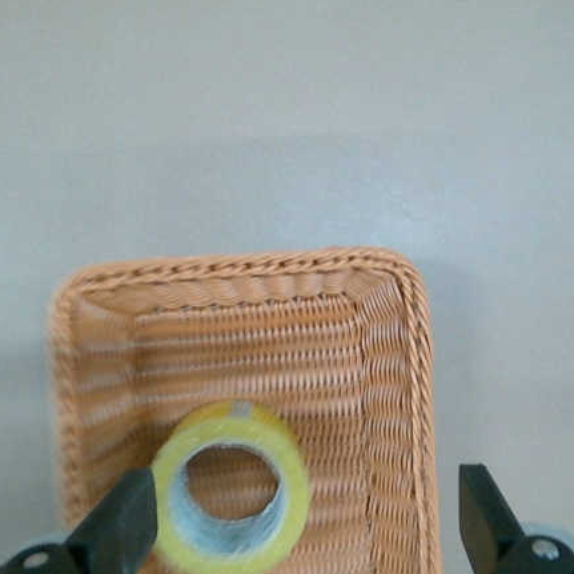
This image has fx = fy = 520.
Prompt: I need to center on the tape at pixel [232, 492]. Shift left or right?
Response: Left, that's it.

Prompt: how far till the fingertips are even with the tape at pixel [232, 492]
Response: 0.214 meters along the approach axis.

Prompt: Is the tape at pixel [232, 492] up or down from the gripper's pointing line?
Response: Go down.

